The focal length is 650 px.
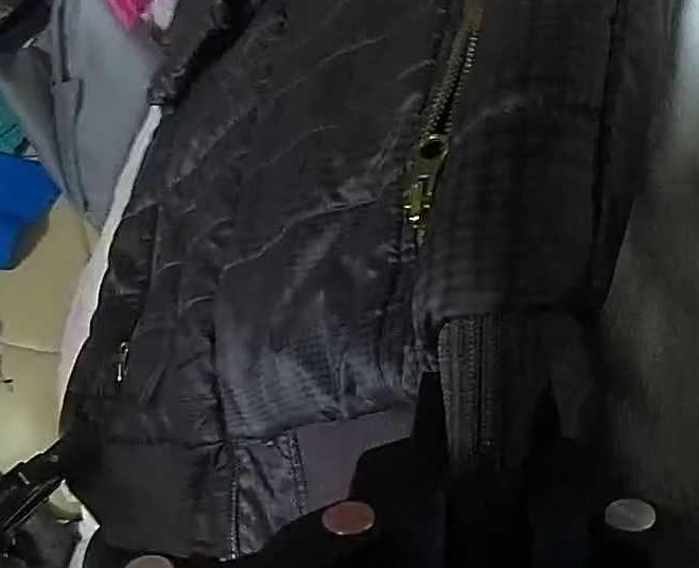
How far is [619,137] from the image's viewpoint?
0.118 meters

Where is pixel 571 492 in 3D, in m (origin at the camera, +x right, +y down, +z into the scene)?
(0.031, 0.031, 0.087)

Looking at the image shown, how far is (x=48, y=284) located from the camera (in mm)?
821

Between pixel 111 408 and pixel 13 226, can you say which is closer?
pixel 111 408

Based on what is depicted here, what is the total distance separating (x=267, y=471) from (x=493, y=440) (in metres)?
0.146

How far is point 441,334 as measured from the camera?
4.26 inches

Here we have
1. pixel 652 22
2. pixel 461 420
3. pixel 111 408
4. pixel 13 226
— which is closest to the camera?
pixel 461 420

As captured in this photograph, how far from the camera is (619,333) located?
0.137 metres

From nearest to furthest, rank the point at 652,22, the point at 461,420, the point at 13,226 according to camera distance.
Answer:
the point at 461,420
the point at 652,22
the point at 13,226

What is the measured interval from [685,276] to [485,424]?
0.060 m

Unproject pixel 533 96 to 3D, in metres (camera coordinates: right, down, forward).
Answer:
(0.034, -0.035, 0.115)

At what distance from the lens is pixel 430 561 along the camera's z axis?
0.081 metres

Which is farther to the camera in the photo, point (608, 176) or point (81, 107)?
point (81, 107)

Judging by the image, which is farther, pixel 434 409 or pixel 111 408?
pixel 111 408

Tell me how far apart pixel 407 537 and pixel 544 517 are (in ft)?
0.062

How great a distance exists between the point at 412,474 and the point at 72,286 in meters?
0.831

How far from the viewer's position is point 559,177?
11.1 centimetres

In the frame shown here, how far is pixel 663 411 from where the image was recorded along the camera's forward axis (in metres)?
0.123

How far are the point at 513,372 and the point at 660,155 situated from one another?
72 millimetres

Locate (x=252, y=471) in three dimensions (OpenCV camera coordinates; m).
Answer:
(-0.038, 0.071, 0.239)

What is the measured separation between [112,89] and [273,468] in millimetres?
714

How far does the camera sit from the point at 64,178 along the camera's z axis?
2.803 ft

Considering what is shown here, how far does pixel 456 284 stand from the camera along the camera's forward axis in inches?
4.26
